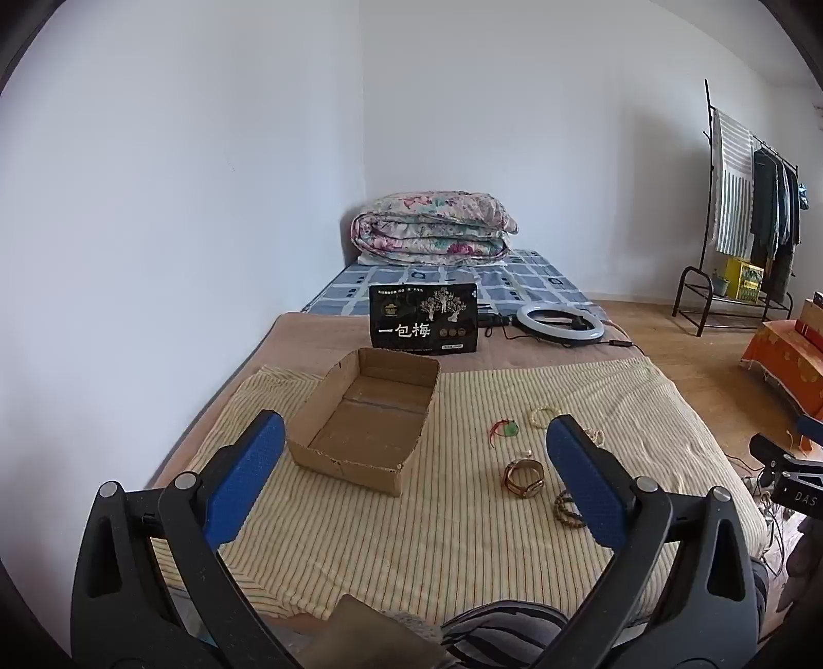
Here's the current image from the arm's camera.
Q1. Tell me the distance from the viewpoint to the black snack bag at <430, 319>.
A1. About 0.689 metres

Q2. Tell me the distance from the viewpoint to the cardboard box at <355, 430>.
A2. About 0.476 metres

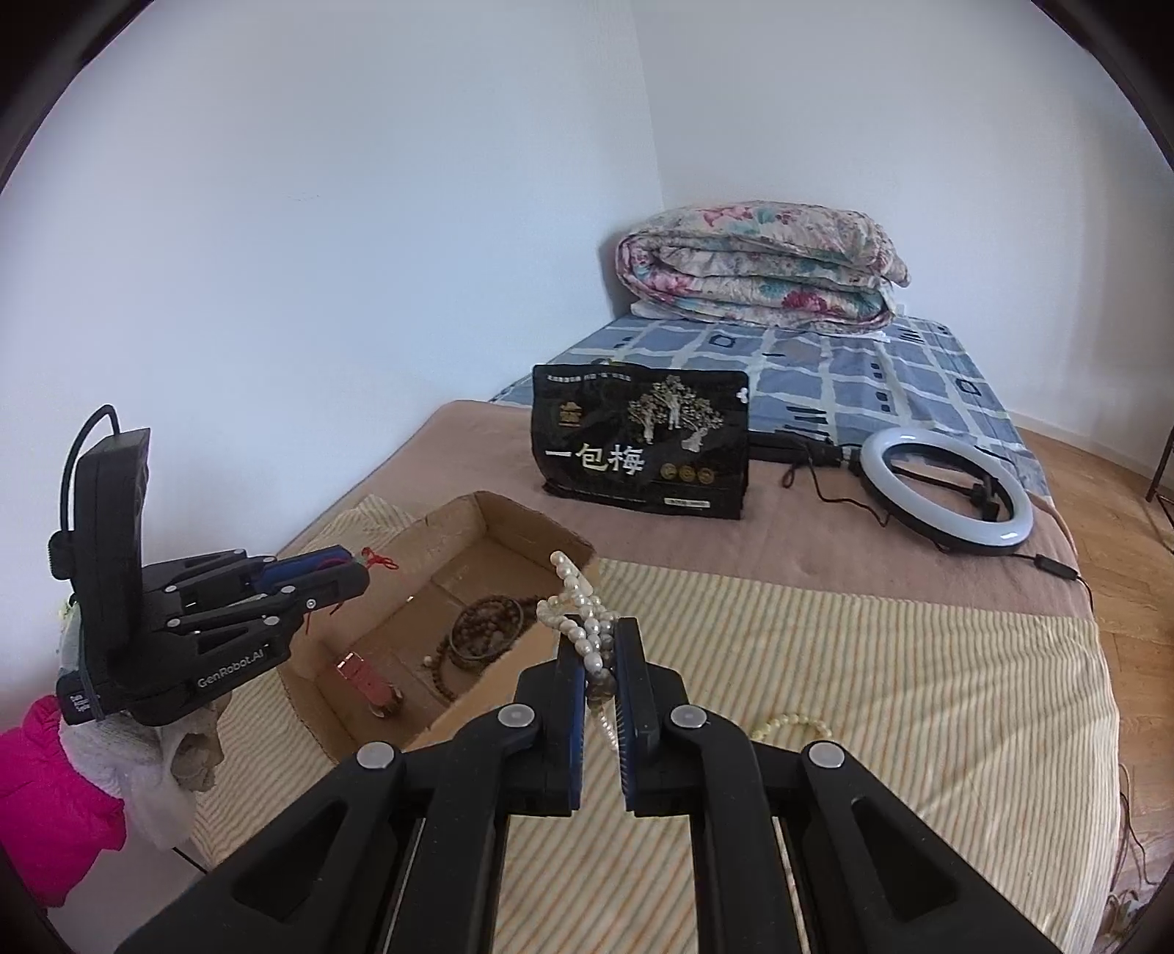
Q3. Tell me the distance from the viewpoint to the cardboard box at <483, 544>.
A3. About 0.461 metres

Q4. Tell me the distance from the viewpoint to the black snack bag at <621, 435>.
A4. About 0.472 metres

